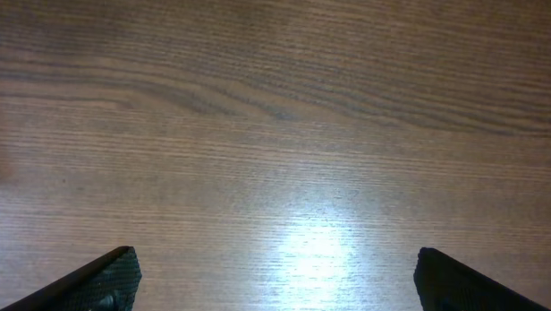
Of the surface at column 485, row 296 and the surface at column 358, row 34, the one in front from the camera's view is the surface at column 485, row 296.
Measured from the camera, the closer of the surface at column 11, row 30 and the surface at column 514, row 227 is the surface at column 11, row 30.
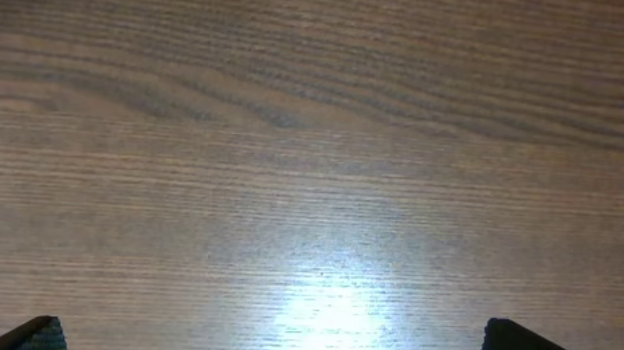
Of the surface at column 599, row 153 and the surface at column 291, row 89, the one in front from the camera's view is the surface at column 291, row 89.
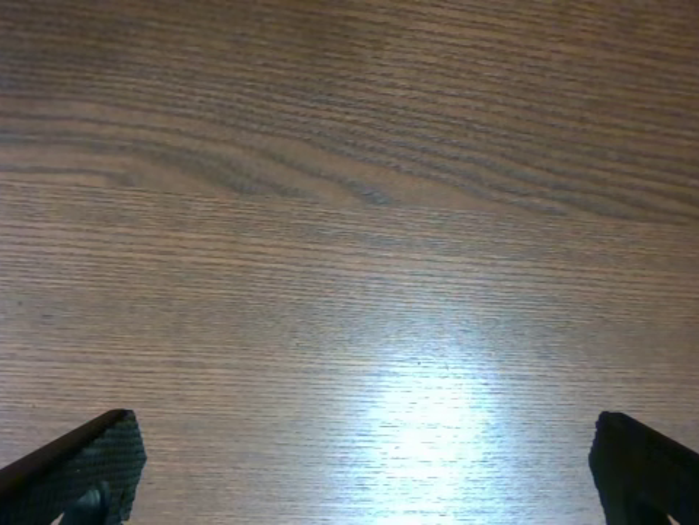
Of the surface at column 44, row 487 and the surface at column 511, row 397, the one in front from the camera's view is the surface at column 44, row 487.
